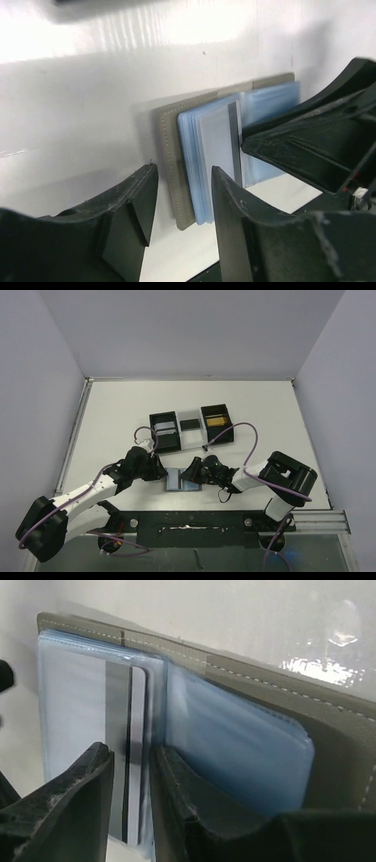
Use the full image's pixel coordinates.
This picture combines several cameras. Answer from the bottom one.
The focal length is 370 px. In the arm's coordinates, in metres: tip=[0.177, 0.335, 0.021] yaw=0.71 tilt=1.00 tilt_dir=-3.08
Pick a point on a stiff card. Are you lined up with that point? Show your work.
Stiff card: pixel (137, 709)
Spot straight below the gripper: (134, 751)
Offset right in the picture ≈ 0.001 m
Offset up in the picture ≈ 0.018 m
Picture right, in the arm's axes = (cos(yaw), sin(yaw)) = (cos(0.71), sin(0.71)) = (0.758, 0.652)
Picture up, in the arm's axes = (-sin(yaw), cos(yaw)) = (-0.652, 0.758)
Move = offset right × picture right + offset up × picture up = 0.001 × (0.758, 0.652) + 0.018 × (-0.652, 0.758) = (-0.011, 0.014) m
Goal = tip + move = (0.177, 0.335) + (-0.011, 0.014) = (0.166, 0.349) m
Distance to move = √((-0.011)² + 0.014²) = 0.018 m
Lined up (within 0.02 m)? 0.018 < 0.02, so yes
